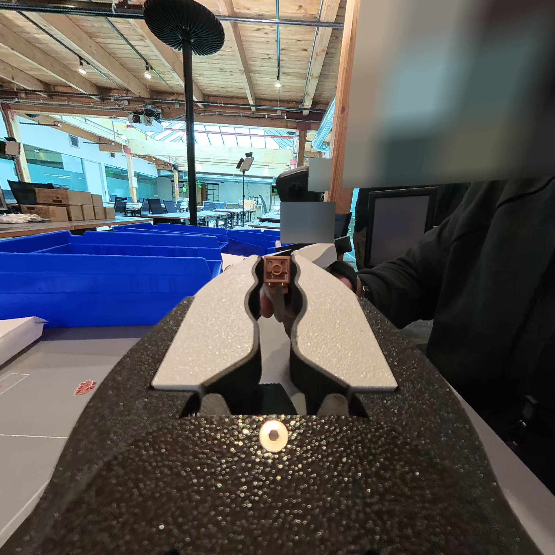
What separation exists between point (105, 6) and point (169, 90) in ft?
7.97

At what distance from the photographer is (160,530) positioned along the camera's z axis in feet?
0.12

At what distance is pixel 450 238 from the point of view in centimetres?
34.5

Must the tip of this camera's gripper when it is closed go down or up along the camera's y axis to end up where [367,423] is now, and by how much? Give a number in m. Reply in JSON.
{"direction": "down", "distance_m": 0.043}

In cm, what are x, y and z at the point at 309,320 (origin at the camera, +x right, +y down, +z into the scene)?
(1.1, 1.5, 8.3)

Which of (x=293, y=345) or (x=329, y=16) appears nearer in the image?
(x=293, y=345)

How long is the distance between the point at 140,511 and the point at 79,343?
1.054ft

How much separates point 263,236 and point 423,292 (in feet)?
2.02

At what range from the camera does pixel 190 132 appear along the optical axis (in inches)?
55.16

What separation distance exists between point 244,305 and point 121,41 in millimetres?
5786

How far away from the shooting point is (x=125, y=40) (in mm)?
3589

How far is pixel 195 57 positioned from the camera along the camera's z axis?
383.8cm

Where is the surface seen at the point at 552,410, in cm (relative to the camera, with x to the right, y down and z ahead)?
(20.5, 9.9, 17.4)

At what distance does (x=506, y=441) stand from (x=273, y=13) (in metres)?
4.46

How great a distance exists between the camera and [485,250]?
0.845 ft

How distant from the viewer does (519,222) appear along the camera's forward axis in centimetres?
22.8

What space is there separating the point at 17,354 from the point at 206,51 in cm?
182.3

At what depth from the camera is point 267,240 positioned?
925mm

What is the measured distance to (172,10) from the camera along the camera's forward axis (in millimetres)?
1127

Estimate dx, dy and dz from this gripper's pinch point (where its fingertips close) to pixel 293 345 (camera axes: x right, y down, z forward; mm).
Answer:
(6, 32, -69)

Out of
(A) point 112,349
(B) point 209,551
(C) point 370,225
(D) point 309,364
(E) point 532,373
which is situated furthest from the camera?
(C) point 370,225

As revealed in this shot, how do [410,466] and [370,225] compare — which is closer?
[410,466]

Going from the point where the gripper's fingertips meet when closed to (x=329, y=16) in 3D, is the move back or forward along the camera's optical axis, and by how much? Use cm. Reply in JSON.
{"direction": "forward", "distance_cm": 259.0}

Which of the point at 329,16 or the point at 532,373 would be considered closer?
the point at 532,373

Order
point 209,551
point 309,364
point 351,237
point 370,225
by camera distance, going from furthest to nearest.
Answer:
point 351,237
point 370,225
point 309,364
point 209,551

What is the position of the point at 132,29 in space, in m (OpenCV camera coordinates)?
(-2.099, -3.593, 3.372)

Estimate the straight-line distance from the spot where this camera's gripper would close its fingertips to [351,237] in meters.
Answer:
1.38
